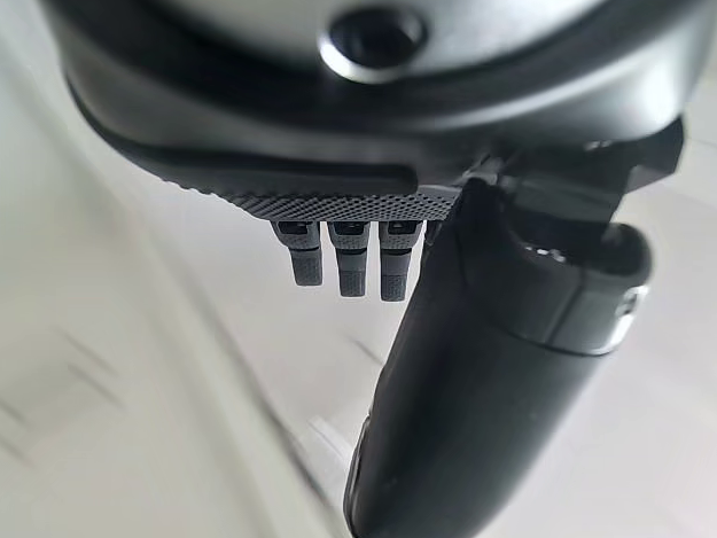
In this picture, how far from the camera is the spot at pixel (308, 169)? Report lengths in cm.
It's roughly 6.5 cm from the lens.
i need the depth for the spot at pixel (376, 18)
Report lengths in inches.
Looks like 1.9 in.
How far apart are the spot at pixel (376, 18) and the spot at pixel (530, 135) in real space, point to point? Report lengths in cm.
Just about 2.7 cm.
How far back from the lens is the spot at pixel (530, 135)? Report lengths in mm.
51 mm, roughly.
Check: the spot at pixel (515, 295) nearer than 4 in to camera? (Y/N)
Y
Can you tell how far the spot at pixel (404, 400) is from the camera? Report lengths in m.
It's about 0.076 m away.
